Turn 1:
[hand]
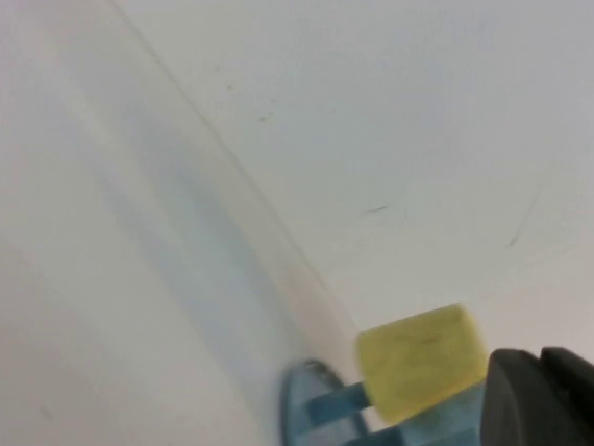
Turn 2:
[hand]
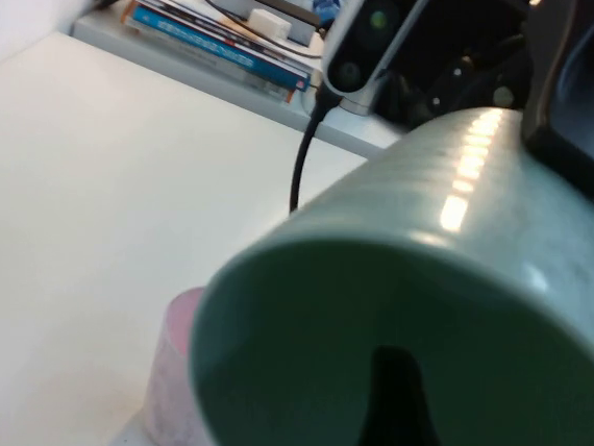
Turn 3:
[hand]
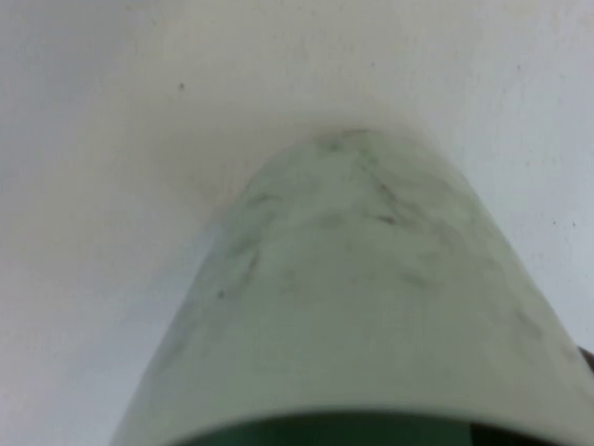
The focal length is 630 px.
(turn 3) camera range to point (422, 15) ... 170 millimetres
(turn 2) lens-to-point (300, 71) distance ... 945 millimetres
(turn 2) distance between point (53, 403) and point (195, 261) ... 219 millimetres
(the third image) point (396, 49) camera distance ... 175 millimetres
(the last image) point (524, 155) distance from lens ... 177 millimetres
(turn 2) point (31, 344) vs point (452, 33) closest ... point (452, 33)
